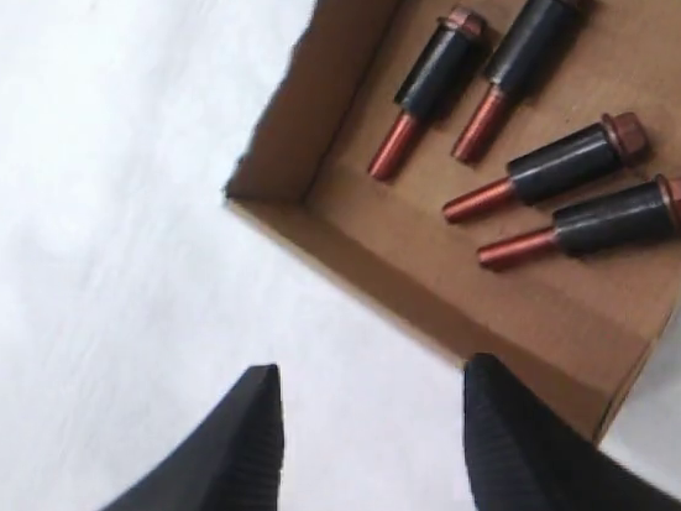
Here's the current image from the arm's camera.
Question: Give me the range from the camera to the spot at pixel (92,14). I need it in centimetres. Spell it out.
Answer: Thirty-three centimetres

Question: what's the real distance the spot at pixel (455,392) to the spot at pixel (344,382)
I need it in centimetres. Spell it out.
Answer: Seventeen centimetres

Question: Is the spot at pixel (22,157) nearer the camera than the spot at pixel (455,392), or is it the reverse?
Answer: The spot at pixel (455,392)

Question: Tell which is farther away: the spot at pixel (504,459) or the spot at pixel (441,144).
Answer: The spot at pixel (441,144)

